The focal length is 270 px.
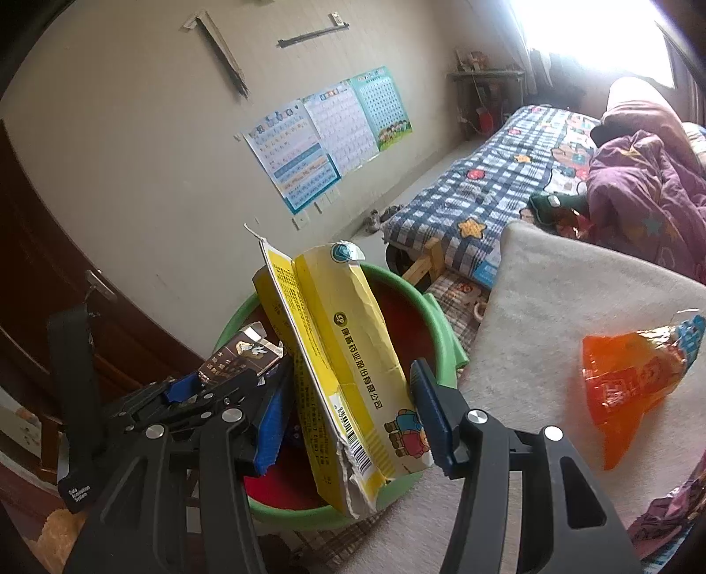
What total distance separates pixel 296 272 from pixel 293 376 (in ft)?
0.148

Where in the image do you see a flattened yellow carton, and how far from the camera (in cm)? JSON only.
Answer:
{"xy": [344, 353], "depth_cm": 10.7}

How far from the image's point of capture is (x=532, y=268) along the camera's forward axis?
231mm

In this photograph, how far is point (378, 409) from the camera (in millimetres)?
102

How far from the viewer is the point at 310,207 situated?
1521 mm

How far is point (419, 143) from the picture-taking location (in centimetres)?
185.1

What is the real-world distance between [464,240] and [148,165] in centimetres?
132.7

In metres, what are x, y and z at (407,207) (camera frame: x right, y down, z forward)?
(0.193, -0.329, 0.927)

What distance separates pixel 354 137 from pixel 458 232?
114.1cm

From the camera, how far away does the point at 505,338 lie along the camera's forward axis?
0.205 m

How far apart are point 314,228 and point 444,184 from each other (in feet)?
2.894

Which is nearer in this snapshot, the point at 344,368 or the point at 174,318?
the point at 344,368

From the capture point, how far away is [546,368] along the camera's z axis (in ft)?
0.568

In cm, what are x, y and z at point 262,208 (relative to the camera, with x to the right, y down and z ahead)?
(-48.9, -48.1, 132.9)

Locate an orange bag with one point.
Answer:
(631, 379)

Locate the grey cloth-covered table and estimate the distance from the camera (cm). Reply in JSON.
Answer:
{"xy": [551, 300], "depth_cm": 20.4}

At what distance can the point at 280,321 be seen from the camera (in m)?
0.110

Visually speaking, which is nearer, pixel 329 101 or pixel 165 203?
pixel 165 203

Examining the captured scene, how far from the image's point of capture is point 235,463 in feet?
0.194

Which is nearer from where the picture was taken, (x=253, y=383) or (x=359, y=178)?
(x=253, y=383)
